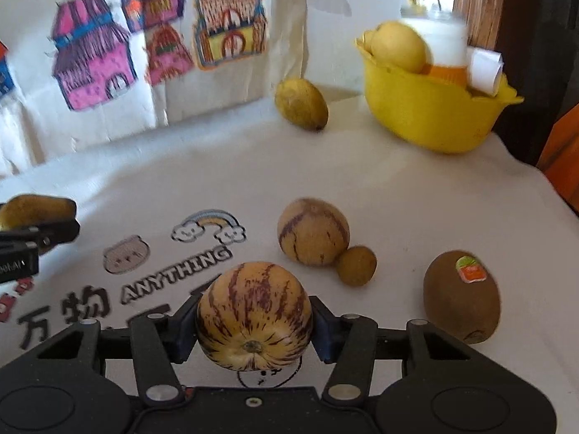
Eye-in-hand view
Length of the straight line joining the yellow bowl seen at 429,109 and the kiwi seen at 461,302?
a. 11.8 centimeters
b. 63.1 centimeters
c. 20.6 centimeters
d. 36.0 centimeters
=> c
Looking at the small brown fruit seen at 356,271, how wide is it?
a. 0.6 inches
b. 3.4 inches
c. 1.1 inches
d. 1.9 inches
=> c
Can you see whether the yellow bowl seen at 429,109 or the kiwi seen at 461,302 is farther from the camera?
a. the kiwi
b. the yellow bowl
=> b
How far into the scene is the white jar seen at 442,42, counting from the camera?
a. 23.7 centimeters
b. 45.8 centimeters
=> a
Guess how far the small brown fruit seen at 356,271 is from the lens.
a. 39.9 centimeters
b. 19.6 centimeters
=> b
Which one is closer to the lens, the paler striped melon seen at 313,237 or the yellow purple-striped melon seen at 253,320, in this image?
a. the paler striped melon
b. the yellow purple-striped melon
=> b
